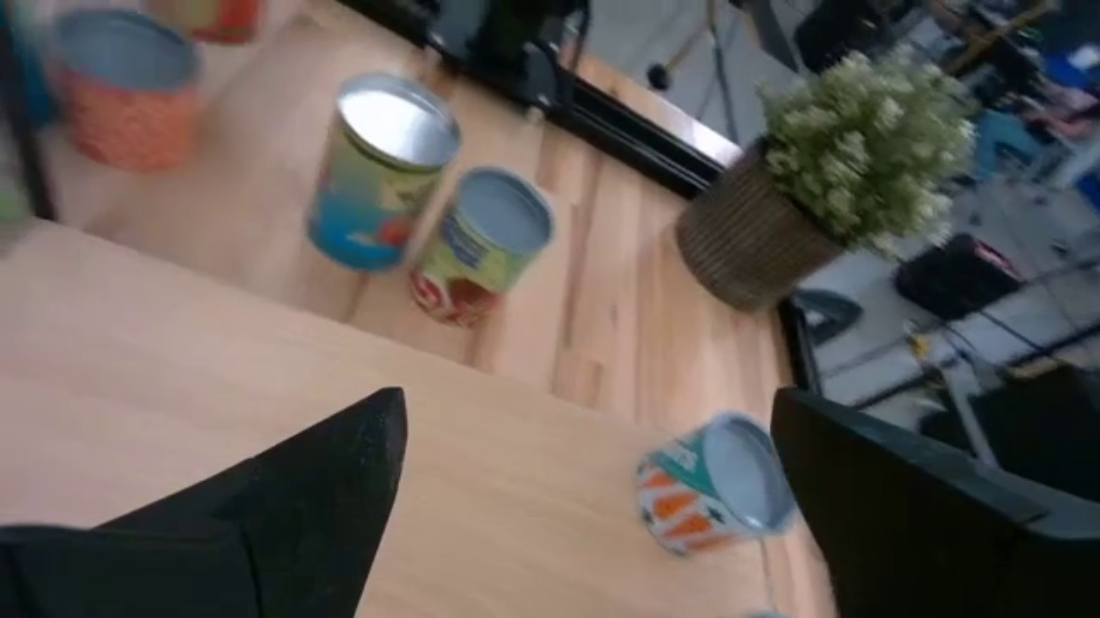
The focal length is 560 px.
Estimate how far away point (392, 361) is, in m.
0.280
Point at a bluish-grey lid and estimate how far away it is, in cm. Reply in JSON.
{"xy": [116, 45], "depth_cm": 28.4}
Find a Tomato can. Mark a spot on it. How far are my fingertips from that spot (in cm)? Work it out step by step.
Where the fingertips would meet: pixel (600, 408), depth ≈ 10.9 cm
Tomato can: pixel (396, 136), depth ≈ 29.0 cm
Forward = object depth - fingertip depth = 29.0 - 10.9 = 18.1 cm
Right of the fingertips ≈ -8.9 cm
Down from the fingertips ≈ -11.1 cm
Total distance = √(forward² + right² + down²) = √(18.1² + (-8.9)² + (-11.1)²) = 23.0 cm
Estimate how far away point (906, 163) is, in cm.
40.5
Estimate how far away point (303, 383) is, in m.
0.252
